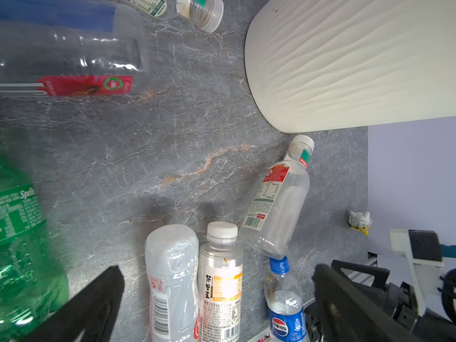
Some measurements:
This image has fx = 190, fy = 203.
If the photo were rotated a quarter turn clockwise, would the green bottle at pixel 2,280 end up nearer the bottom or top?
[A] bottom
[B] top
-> B
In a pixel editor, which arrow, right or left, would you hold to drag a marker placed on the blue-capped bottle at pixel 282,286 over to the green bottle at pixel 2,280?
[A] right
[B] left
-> B
